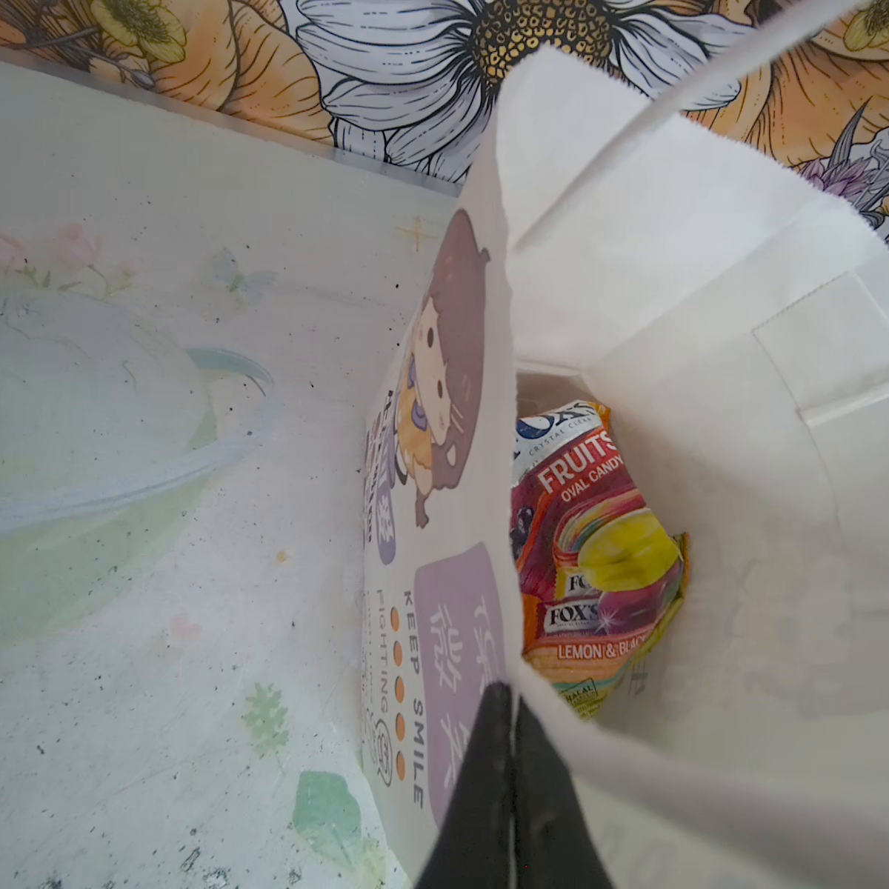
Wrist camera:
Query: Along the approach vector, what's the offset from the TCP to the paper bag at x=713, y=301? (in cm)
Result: 15.1
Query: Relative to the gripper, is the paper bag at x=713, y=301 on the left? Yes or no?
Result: No
